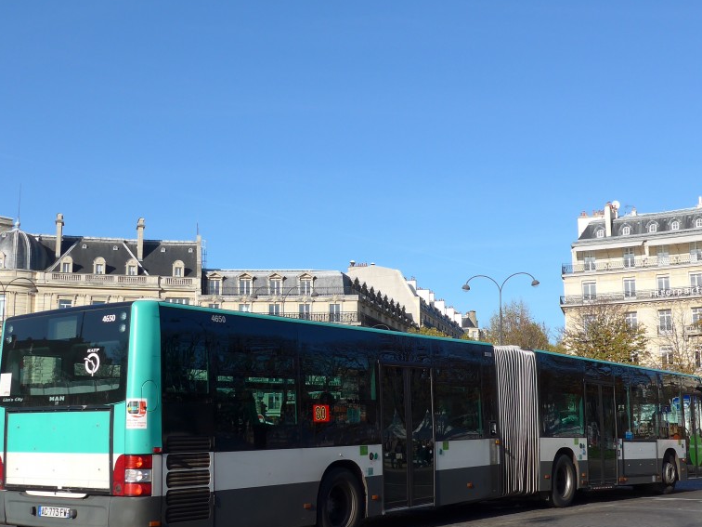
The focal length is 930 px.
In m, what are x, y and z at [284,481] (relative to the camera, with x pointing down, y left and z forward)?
(2.71, 0.82, 11.44)

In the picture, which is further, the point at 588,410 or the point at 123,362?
the point at 588,410

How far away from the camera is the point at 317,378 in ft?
40.3

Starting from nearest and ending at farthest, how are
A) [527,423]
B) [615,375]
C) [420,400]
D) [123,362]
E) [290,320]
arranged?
[123,362], [290,320], [420,400], [527,423], [615,375]

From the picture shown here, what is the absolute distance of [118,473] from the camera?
31.6 feet

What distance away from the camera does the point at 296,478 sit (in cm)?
1166

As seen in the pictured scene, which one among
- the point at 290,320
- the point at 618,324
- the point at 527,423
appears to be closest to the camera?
the point at 290,320

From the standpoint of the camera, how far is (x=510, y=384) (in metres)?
16.9

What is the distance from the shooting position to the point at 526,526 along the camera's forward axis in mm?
14518

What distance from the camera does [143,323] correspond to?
9946 millimetres

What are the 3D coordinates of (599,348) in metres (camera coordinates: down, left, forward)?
(5.69, -16.62, 62.77)

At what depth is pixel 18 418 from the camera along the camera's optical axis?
1091 cm

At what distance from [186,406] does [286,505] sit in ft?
7.04

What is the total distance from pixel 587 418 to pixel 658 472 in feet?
13.3

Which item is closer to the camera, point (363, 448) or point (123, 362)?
point (123, 362)

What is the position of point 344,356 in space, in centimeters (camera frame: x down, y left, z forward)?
(129, 10, 1290)

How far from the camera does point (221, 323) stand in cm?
1090

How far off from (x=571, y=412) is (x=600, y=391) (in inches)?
54.3

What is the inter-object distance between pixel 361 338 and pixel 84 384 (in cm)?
443

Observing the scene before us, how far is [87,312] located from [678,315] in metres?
75.8

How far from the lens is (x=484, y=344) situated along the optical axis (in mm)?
16541

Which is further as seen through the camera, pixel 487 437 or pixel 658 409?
pixel 658 409

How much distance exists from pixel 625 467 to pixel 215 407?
12812 mm
